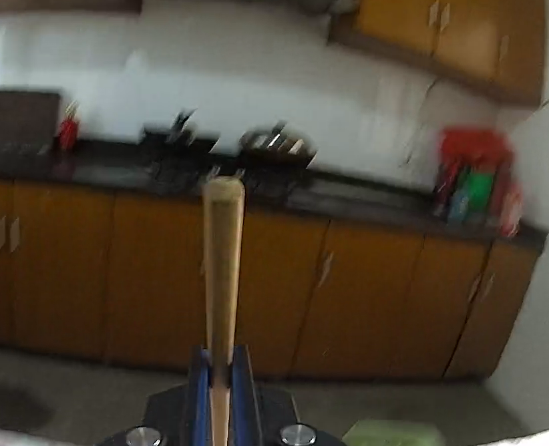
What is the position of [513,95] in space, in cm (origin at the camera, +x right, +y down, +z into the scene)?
(124.7, -66.9, 179.4)

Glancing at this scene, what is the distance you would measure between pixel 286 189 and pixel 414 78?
1027mm

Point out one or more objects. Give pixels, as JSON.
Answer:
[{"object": "tapered light wooden chopstick", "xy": [222, 276]}]

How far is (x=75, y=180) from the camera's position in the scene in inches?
49.64

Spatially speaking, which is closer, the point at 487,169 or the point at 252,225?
the point at 252,225

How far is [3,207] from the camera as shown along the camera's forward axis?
1.214 meters

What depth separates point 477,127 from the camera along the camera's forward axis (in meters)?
2.129

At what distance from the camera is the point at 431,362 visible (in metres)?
1.750

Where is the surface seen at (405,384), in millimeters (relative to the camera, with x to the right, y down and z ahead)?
(648, 753, 1790)

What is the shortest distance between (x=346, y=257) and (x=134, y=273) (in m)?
0.776

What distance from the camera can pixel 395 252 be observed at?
1.554m

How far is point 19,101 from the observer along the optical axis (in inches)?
62.36

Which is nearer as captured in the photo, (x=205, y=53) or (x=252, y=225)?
(x=252, y=225)

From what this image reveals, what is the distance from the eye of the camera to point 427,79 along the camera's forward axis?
2.014m

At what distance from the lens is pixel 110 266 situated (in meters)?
1.349

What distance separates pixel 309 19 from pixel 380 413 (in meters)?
1.815

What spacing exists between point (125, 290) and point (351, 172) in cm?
123.8
